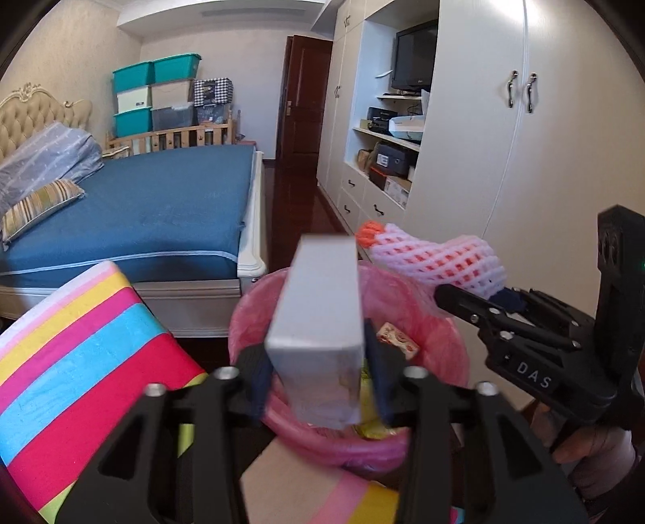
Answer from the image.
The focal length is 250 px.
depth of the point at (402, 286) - 12 in.
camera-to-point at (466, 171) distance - 27 in.
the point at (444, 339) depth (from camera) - 9 in.
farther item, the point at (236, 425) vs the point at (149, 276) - The point at (149, 276).
